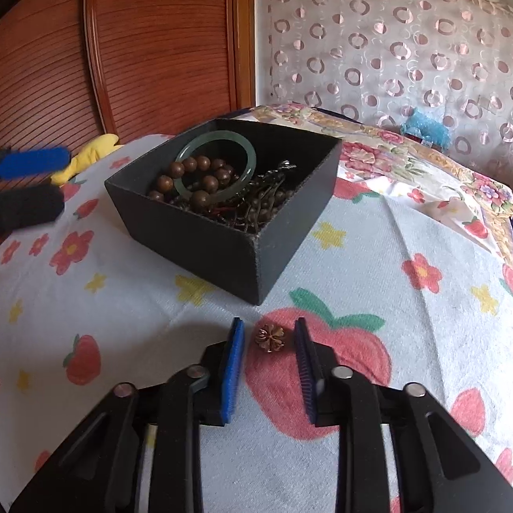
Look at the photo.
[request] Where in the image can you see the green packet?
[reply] Not in view
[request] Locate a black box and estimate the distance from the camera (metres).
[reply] (199, 244), 0.120 metres
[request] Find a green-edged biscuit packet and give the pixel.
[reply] Not in view
